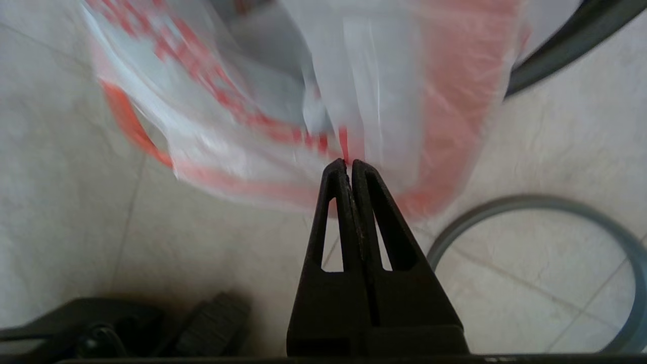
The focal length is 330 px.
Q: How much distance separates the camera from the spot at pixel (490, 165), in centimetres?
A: About 37.4 cm
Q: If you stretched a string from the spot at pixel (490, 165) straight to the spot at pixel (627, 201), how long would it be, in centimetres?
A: About 14.9 cm
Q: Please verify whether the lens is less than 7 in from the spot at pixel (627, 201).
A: Nope
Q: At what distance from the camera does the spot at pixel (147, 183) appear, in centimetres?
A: About 46.6 cm
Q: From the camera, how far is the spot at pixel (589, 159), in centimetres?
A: About 35.0 cm
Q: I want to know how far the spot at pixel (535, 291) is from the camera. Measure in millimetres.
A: About 398 mm
